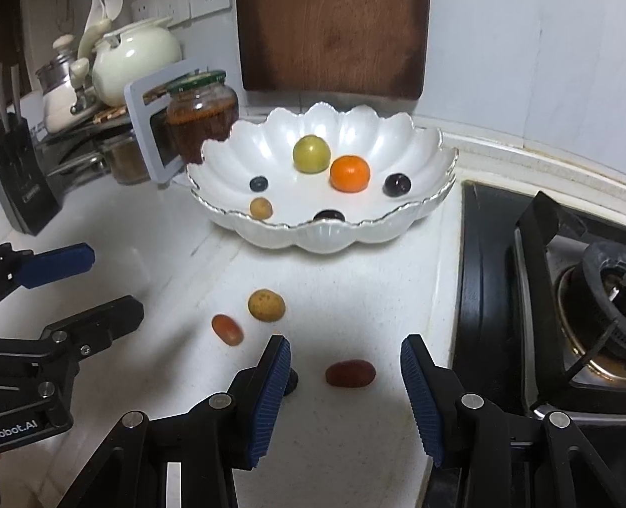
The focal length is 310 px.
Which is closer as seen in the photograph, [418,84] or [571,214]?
[571,214]

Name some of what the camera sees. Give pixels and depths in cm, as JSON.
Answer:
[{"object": "scalloped white bowl", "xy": [391, 136], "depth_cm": 38.0}, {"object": "round speckled tan fruit", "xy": [266, 304], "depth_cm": 22.2}, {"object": "oblong orange-red fruit", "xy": [227, 329], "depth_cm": 21.8}, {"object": "smooth oblong dark-red fruit", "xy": [349, 373], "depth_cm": 18.4}]

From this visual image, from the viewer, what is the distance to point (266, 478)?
148mm

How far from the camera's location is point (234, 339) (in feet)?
0.711

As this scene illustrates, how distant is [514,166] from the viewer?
0.354m

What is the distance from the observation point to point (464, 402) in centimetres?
6.8

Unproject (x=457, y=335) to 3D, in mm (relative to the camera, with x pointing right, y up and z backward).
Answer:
(106, -61, -204)

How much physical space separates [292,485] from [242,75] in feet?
1.753

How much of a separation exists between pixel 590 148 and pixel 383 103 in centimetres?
31.7

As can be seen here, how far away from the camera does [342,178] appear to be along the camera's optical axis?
328 mm

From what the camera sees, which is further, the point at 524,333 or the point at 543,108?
the point at 543,108

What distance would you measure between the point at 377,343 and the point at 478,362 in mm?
75

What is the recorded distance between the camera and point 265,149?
0.398 metres

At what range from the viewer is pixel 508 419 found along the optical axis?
0.062 m

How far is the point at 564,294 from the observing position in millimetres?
201

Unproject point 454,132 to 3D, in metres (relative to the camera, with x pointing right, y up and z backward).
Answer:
(0.196, 0.173, -0.378)

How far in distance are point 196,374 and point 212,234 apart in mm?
164

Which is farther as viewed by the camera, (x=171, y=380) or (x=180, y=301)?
(x=180, y=301)
